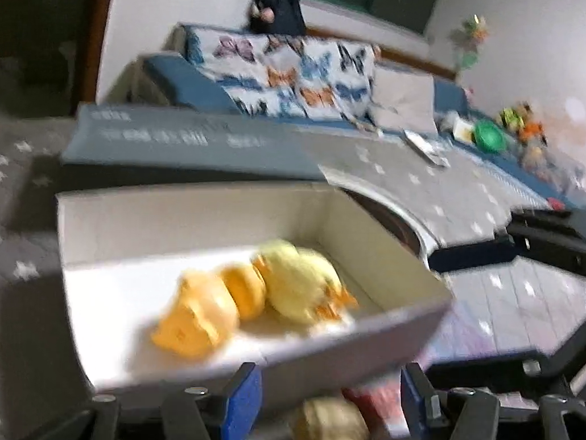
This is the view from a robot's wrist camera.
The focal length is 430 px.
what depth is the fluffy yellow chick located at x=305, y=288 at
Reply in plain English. The fluffy yellow chick located at x=305, y=288 appears at a camera distance of 33.2 cm.
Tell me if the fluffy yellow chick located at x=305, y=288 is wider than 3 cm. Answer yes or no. yes
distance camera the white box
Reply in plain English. The estimated depth of the white box from the camera is 34.7 cm.
